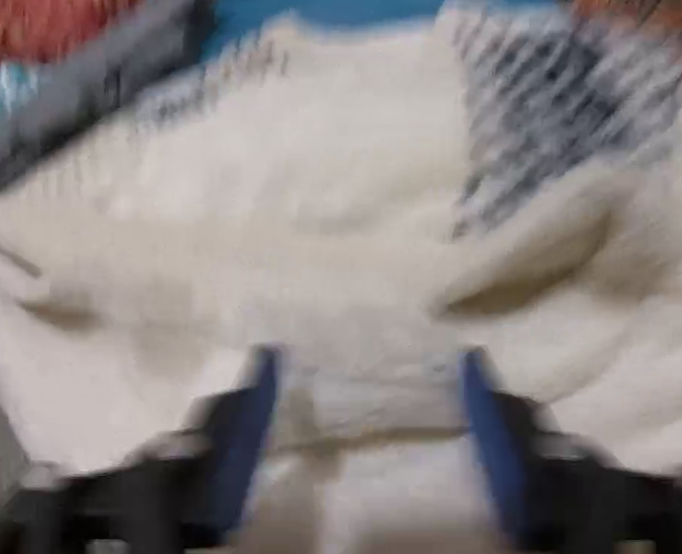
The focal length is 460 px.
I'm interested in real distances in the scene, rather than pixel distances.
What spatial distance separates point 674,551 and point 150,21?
0.71 m

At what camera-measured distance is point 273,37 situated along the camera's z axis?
0.38m

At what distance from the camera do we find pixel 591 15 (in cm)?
26.0

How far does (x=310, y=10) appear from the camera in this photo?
48.5 cm

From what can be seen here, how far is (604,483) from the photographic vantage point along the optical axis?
7.0cm

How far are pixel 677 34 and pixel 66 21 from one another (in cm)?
119.2

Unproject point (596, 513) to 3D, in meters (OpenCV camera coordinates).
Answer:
(0.043, 0.041, 0.063)

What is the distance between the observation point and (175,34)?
54.0 centimetres

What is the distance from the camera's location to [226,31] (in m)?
0.56

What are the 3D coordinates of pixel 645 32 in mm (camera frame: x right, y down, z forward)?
(207, -166, 232)

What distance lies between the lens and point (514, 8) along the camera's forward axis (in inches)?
12.82

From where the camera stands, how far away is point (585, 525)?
2.41 inches

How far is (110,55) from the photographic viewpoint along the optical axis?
1.662 feet

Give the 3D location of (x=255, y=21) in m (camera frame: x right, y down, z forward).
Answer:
(-0.118, -0.336, 0.538)
